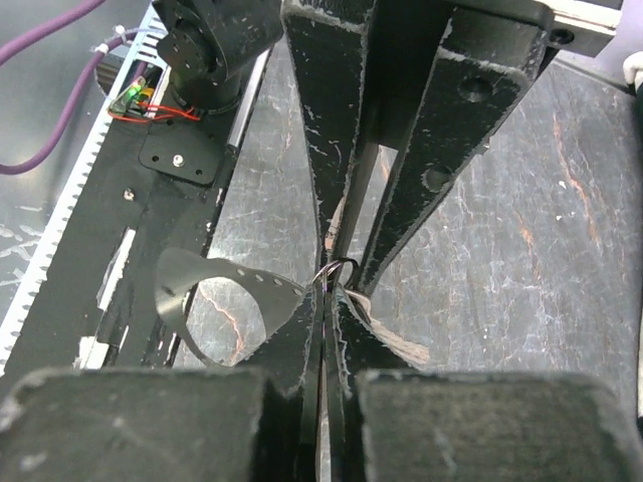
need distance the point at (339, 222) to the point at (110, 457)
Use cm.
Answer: 12.2 cm
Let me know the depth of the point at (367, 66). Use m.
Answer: 0.114 m
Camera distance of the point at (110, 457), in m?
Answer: 0.029 m
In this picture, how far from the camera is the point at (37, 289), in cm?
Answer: 35.0 cm
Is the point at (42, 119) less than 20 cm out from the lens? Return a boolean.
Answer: false
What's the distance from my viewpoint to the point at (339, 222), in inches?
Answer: 5.8 in
